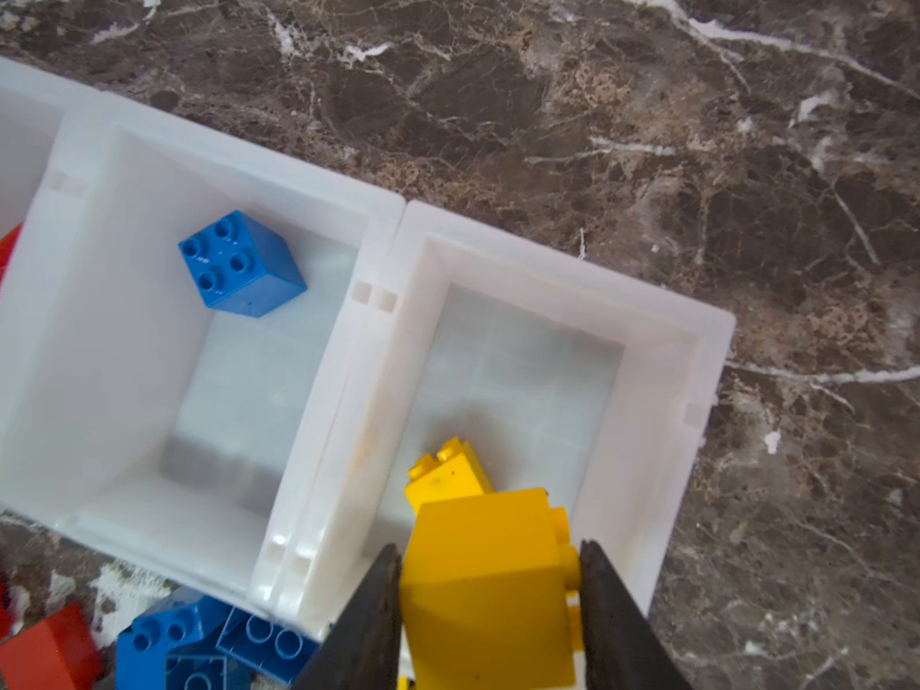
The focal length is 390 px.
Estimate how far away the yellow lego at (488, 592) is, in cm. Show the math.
True size ≈ 3.7 cm
Opposite edges: (400, 600), (578, 585)
Apparent size = √((578 − 400)² + (600 − 585)²) = 179 px
Depth = focal length × true size ÷ apparent size = 390 × 3.7 ÷ 179 = 8.1 cm
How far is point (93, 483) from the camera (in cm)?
17.7
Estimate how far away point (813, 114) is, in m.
0.21
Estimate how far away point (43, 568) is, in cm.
21.6
